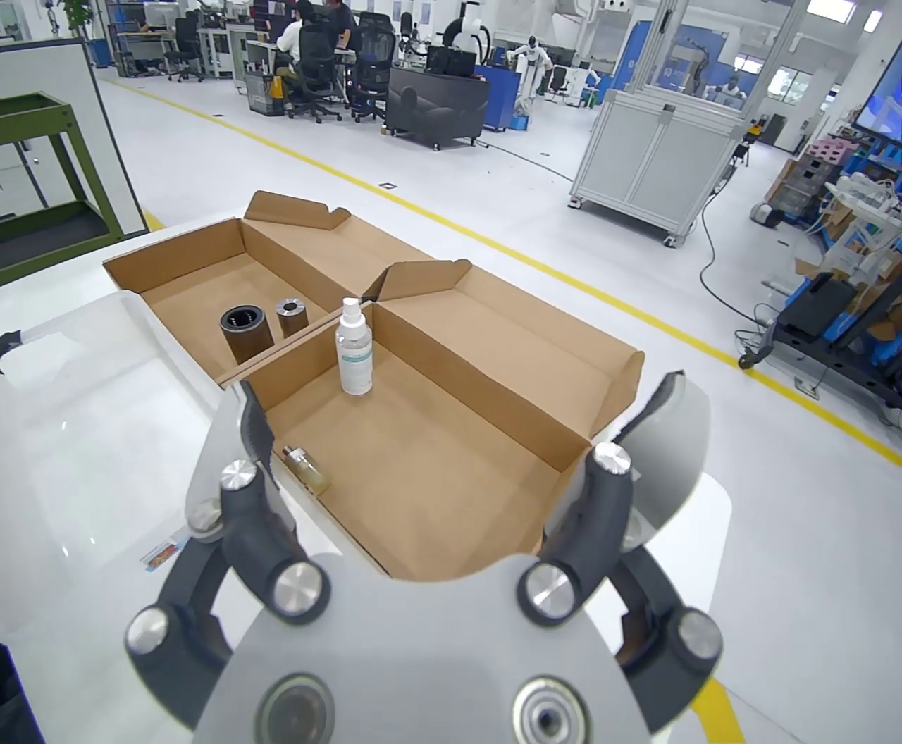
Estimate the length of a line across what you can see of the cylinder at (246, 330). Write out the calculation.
Real size ≈ 5.0 cm
Edge pixels: (227, 340), (266, 321)
Apparent size = √((266 - 227)² + (340 - 321)²) = 43 px
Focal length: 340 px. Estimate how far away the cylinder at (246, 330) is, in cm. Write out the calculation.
Depth = focal length × real size / apparent size = 340 × 5.0 / 43 = 39.5 cm
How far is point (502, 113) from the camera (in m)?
4.305
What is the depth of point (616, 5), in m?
5.504
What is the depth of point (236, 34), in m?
3.790
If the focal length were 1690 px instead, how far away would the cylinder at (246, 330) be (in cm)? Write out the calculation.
Depth = focal length × real size / apparent size = 1690 × 5.0 / 43 = 196.5 cm
